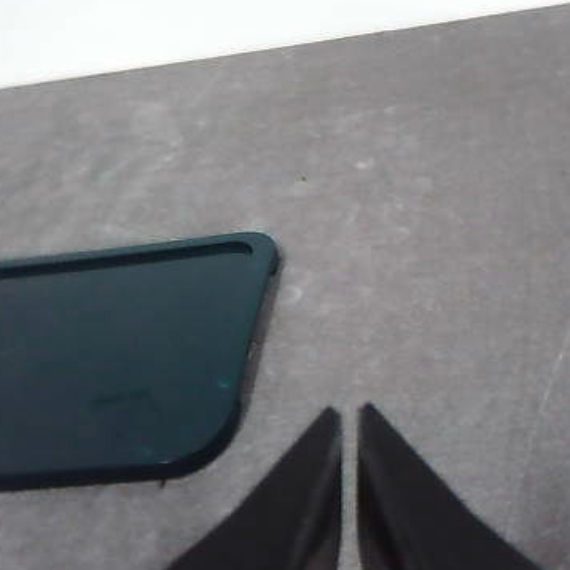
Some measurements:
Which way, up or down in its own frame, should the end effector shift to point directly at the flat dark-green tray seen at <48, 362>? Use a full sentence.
For pointing at the flat dark-green tray seen at <48, 362>, the required vertical shift in the gripper frame is down.
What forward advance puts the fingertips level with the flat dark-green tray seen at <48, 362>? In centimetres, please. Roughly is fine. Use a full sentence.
Depth-wise, along the approach, the flat dark-green tray seen at <48, 362> lies in front of the fingers by 20 centimetres.
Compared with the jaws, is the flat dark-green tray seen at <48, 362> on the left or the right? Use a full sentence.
Relative to my fingers, the flat dark-green tray seen at <48, 362> is on my left.
